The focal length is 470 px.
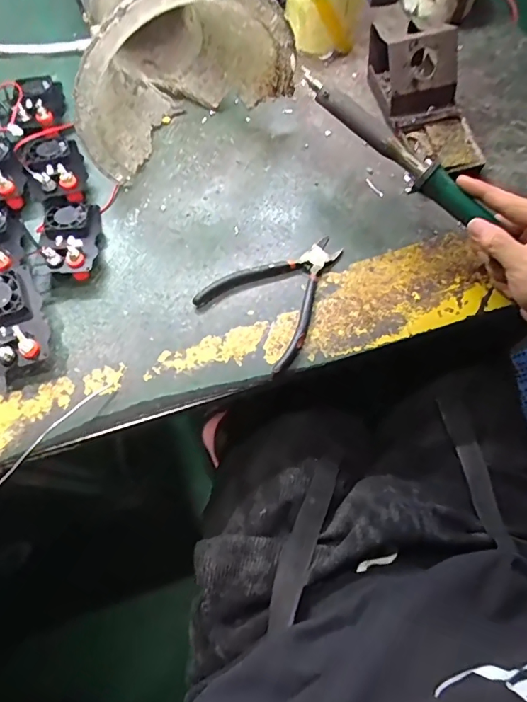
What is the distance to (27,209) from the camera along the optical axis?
492mm

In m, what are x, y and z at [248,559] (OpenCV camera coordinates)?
(-0.013, 0.183, 0.417)

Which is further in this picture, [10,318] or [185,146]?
[185,146]

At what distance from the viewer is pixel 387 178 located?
0.501m

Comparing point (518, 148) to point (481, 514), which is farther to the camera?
point (518, 148)

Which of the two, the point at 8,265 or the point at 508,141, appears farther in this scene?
the point at 508,141

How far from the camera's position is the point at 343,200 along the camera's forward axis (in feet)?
1.602

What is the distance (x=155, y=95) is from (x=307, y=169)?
18.7 centimetres

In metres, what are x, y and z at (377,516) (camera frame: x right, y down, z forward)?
(0.102, 0.149, 0.426)

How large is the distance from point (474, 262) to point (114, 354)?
358 millimetres

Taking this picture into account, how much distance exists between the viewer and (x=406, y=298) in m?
0.455

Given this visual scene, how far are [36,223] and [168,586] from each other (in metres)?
0.900

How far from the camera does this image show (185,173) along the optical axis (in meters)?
0.503

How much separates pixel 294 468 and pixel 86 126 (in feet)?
1.204

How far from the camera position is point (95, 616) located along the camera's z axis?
1023 millimetres

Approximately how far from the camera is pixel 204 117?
0.531 m

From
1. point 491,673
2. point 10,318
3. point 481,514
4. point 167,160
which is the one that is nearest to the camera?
point 491,673

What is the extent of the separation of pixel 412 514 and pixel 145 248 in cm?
35.9

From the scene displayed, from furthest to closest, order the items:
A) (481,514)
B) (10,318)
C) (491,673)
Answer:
(481,514)
(10,318)
(491,673)

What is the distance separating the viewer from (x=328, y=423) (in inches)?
20.01

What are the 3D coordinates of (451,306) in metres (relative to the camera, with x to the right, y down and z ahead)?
(0.179, -0.043, 0.452)

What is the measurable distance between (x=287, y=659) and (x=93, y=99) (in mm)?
479

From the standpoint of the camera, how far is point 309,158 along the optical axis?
0.514 m
